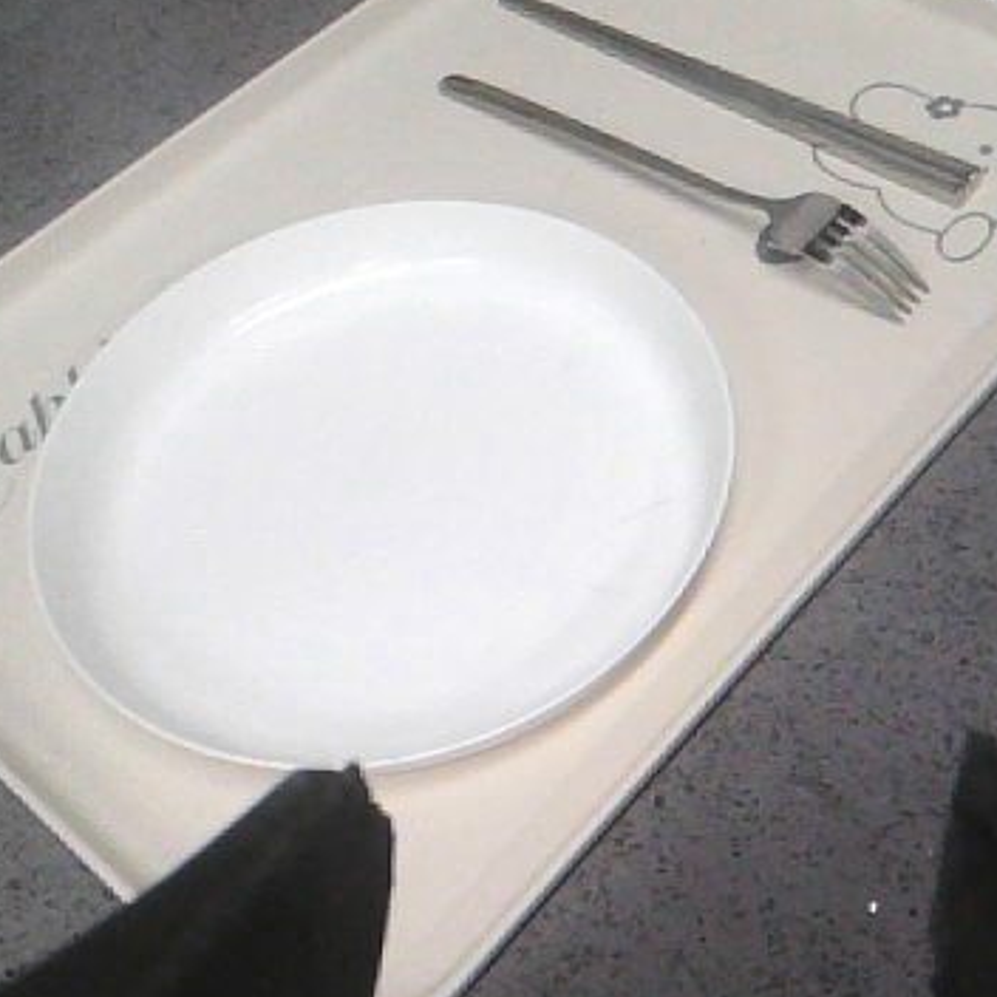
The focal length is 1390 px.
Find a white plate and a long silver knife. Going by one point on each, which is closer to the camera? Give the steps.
White plate: at (386, 480), depth: about 38.0 cm
Long silver knife: at (921, 168), depth: about 43.2 cm
Comparison: 38.0 < 43.2
Closer: white plate
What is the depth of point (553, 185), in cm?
44.5
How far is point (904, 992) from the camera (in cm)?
29.7
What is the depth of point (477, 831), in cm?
32.3
